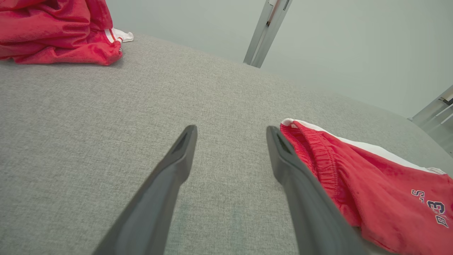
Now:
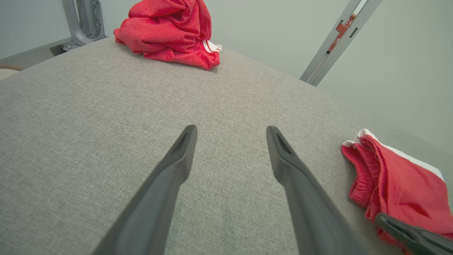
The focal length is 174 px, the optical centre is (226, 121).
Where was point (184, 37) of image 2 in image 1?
[65, 28]
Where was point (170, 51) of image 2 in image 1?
[50, 49]
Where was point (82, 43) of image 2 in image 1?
out of view
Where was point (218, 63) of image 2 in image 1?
[118, 55]
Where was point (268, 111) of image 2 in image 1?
[186, 104]
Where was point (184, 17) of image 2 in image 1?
[61, 4]
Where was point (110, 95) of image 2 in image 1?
out of view
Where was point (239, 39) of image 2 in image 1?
[171, 24]
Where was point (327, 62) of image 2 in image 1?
[268, 36]
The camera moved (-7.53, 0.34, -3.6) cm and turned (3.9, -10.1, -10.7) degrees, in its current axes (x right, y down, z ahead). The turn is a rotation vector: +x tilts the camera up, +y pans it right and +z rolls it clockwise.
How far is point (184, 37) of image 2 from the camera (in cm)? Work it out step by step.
Same point in image 1: (65, 28)
Lens distortion: too large to triangulate
Estimated depth: about 29.7 cm
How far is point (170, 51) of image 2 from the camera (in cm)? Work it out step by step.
Same point in image 1: (50, 49)
Lens distortion: too large to triangulate
Estimated depth: about 29.3 cm
